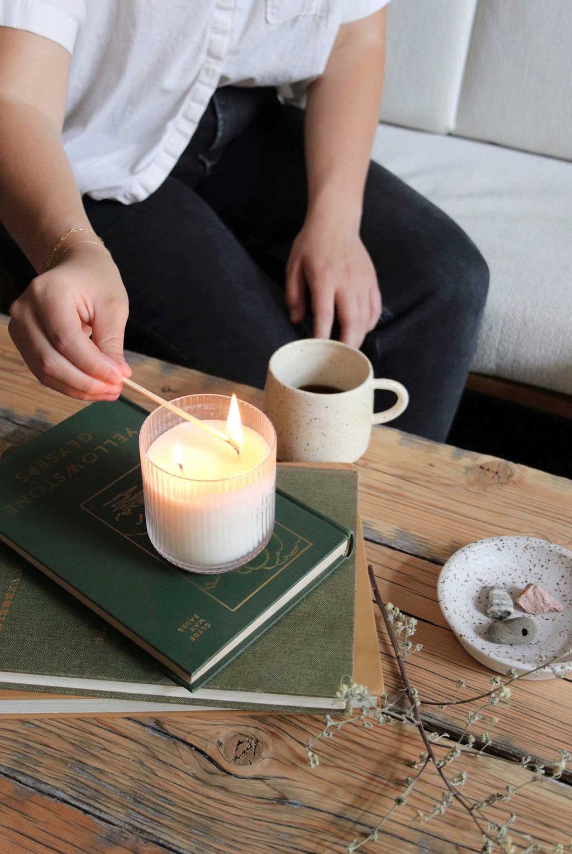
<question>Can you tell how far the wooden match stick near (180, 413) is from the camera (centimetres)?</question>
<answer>The depth is 74.7 cm.</answer>
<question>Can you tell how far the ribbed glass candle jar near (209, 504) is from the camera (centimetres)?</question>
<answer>The depth is 72.3 cm.</answer>
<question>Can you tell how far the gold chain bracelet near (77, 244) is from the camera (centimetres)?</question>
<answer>The depth is 86.9 cm.</answer>
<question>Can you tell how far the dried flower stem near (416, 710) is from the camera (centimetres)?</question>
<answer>The depth is 72.4 cm.</answer>
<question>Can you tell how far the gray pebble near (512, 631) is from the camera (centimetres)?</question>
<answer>The depth is 78.1 cm.</answer>
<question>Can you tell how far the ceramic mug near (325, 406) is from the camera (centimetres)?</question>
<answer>The depth is 87.4 cm.</answer>
